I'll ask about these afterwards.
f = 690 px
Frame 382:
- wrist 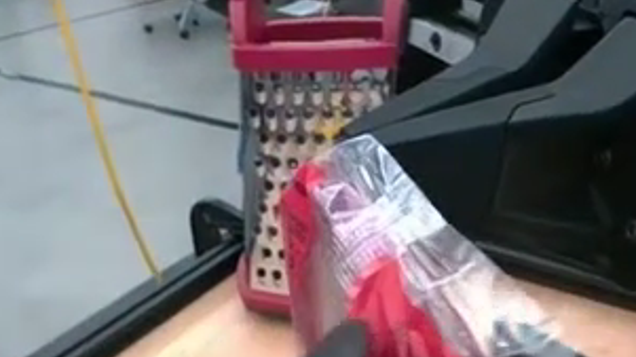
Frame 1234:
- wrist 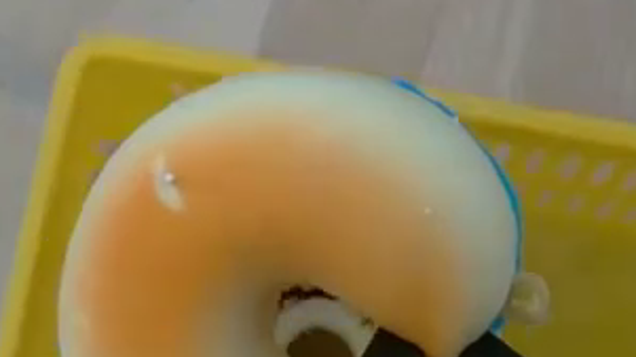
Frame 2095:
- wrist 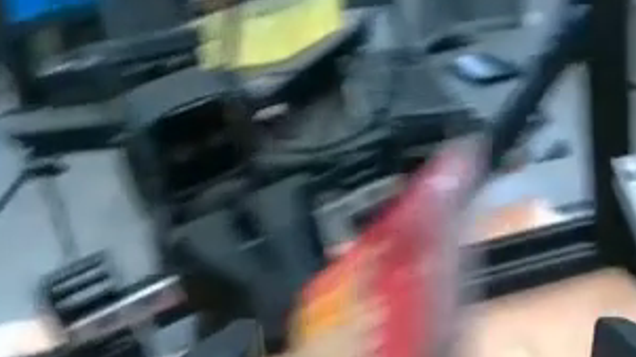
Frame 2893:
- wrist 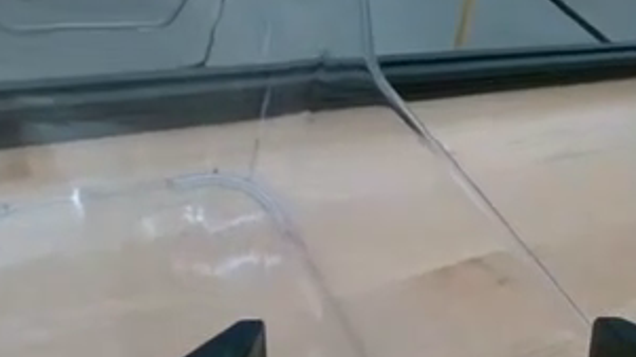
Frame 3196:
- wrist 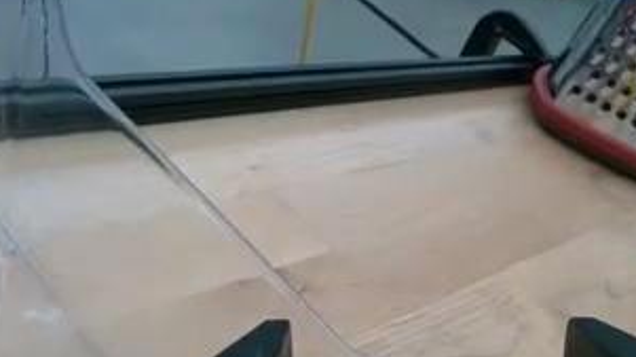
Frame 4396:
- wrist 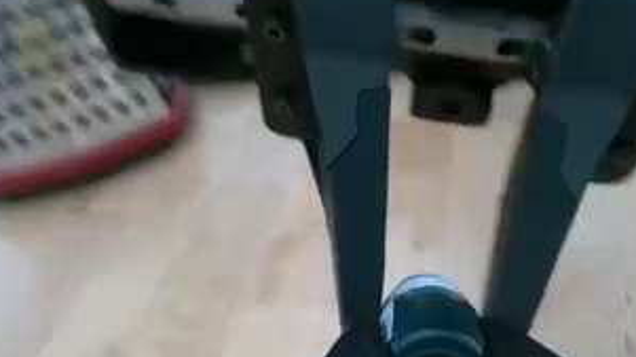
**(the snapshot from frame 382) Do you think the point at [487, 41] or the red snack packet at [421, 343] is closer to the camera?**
the red snack packet at [421, 343]

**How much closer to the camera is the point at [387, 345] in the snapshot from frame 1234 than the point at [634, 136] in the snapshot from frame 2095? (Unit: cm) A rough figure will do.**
48 cm

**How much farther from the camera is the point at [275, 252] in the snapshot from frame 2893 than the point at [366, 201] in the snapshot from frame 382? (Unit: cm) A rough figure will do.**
16 cm

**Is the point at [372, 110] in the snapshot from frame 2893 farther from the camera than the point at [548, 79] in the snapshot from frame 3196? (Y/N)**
N

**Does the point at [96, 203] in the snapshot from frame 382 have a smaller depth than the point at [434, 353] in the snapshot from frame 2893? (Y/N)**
N

